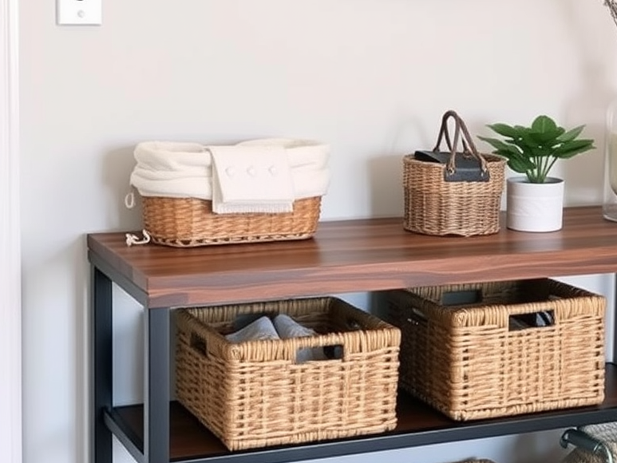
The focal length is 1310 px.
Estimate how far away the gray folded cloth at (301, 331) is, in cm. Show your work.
Edge pixels: (273, 318), (341, 359)
Real size ≈ 13.3 cm
Size in the image = √((341 − 273)² + (359 − 318)²) = 79 px
Depth = focal length × real size / size in the image = 1310 × 13.3 / 79 = 220.5 cm
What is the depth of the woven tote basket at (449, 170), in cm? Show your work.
Edge pixels: (453, 110), (453, 236)
Real size ≈ 22.0 cm
Size in the image = 236 − 110 = 126 px
Depth = focal length × real size / size in the image = 1310 × 22.0 / 126 = 228.7 cm
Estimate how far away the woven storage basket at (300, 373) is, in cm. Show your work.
Edge pixels: (175, 383), (399, 364)
Real size ≈ 35.6 cm
Size in the image = √((399 − 175)² + (383 − 364)²) = 225 px
Depth = focal length × real size / size in the image = 1310 × 35.6 / 225 = 207.3 cm
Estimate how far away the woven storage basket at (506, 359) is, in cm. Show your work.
Edge pixels: (381, 317), (605, 300)
Real size ≈ 38.6 cm
Size in the image = √((605 − 381)² + (317 − 300)²) = 225 px
Depth = focal length × real size / size in the image = 1310 × 38.6 / 225 = 224.7 cm
